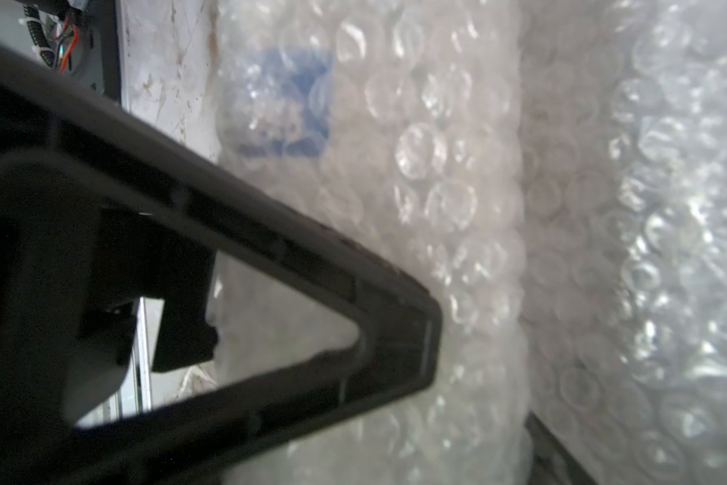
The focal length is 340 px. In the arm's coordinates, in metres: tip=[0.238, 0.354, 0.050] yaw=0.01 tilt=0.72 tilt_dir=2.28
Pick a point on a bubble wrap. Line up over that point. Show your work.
Bubble wrap: pixel (696, 312)
Going straight down, the gripper lands at: (426, 372)
Offset right in the image ~ 0.074 m
Offset up in the image ~ 0.027 m
Image right, in the arm's axes = (cos(yaw), sin(yaw)) = (cos(0.01), sin(0.01)) = (1.000, 0.010)
Image up, in the arm's axes = (-sin(yaw), cos(yaw)) = (-0.010, 1.000)
Move = offset right * image right + offset up * image up = 0.074 * (1.000, 0.010) + 0.027 * (-0.010, 1.000) = (0.074, 0.028) m
New position = tip + move = (0.238, 0.354) + (0.074, 0.028) = (0.312, 0.382) m
Distance to move = sqrt(0.074**2 + 0.028**2) = 0.079 m
Lined up before moving (within 0.02 m)? 0.079 >= 0.02, so no
